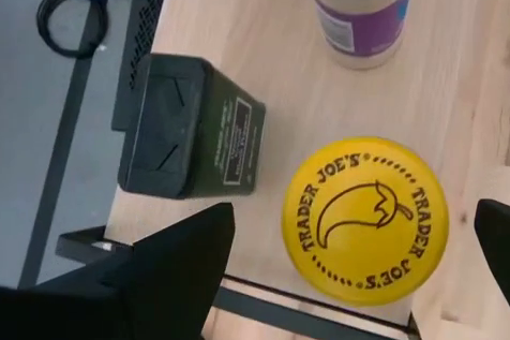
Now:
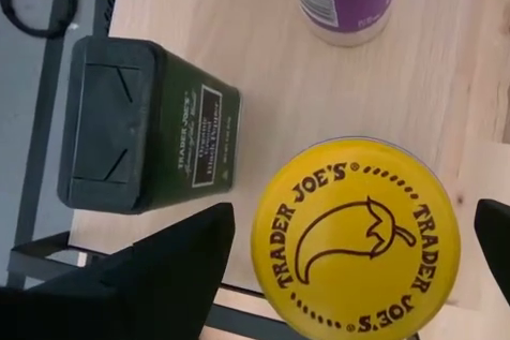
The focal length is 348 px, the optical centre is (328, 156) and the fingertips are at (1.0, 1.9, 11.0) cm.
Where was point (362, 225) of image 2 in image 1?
[371, 202]
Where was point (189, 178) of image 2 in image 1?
[222, 175]
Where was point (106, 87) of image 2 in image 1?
[164, 93]
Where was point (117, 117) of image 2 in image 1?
[171, 118]
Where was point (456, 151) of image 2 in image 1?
[461, 171]
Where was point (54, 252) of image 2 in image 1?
[96, 241]
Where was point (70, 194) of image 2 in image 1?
[127, 181]
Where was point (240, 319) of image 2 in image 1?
[256, 305]
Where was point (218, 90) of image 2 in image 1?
[248, 103]
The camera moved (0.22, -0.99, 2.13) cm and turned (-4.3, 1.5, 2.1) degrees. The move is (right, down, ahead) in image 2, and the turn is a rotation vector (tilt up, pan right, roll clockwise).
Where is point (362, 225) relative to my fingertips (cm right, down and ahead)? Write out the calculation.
Match in image 1: (371, 202)
Lens distortion: small
With the camera's turn undone = (371, 202) rotated by (4.3, -1.5, -2.1) degrees = (363, 174)
Parallax in y = 174 - 225 = -51 px
Pixels from centre = 174 - 156 = 18 px
Depth = (focal length * move down - pixels from centre * move ahead) / parallax = (348 * (-0.99) - 18 * 2.13) / (-51) = (-344.52 - 38.34) / (-51) = -382.86 / (-51) = 7.5 cm
Right of the camera = (x - centre x) * depth / focal length = (362 - 328) * 7.5 / 348 = 0.7 cm
Down from the camera = (y - centre y) * depth / focal length = (225 - 156) * 7.5 / 348 = 1.5 cm
From the fingertips = (right, down, depth) - fingertips = (0.7, 1.5, 7.5) - (1.0, 1.9, 11.0) = (-0.3, -0.4, -3.5) cm
Is that point where the fingertips would close? maybe
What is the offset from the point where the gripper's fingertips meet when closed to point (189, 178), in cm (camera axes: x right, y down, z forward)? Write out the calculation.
Match in image 1: (222, 175)
Lens distortion: small
With the camera's turn undone = (222, 175) rotated by (4.3, -1.5, -2.1) degrees = (212, 153)
Parallax in y = 153 - 178 = -25 px
Pixels from centre = 153 - 156 = -3 px
Depth = (focal length * move down - pixels from centre * move ahead) / parallax = (348 * (-0.99) - (-3) * 2.13) / (-25) = (-344.52 - (-6.39)) / (-25) = -338.13 / (-25) = 13.5 cm
Right of the camera = (x - centre x) * depth / focal length = (189 - 328) * 13.5 / 348 = -5.4 cm
Down from the camera = (y - centre y) * depth / focal length = (178 - 156) * 13.5 / 348 = 0.9 cm
From the fingertips = (right, down, depth) - fingertips = (-5.4, 0.9, 13.5) - (1.0, 1.9, 11.0) = (-6.4, -1.0, 2.5) cm
Is that point where the fingertips would close? no
